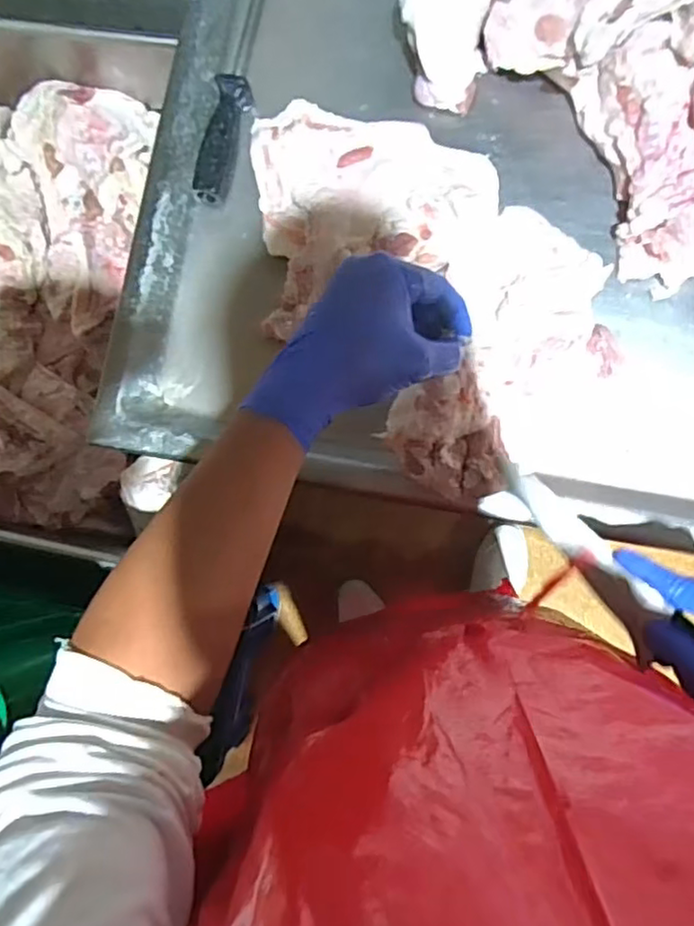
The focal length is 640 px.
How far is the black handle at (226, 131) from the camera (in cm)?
61.7
